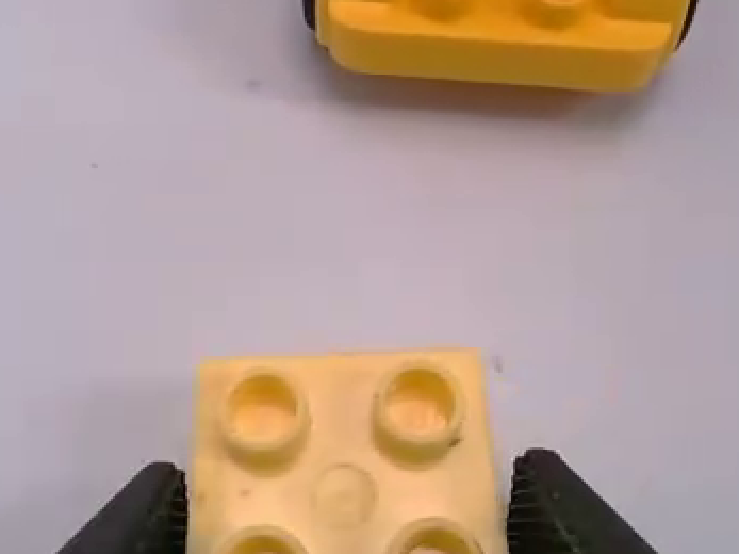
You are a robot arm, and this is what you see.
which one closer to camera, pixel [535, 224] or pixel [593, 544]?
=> pixel [593, 544]
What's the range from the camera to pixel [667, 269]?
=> 4.8 inches
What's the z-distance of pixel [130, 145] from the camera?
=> 5.2 inches
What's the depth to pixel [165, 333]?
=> 4.6 inches
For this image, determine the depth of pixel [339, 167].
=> 5.1 inches
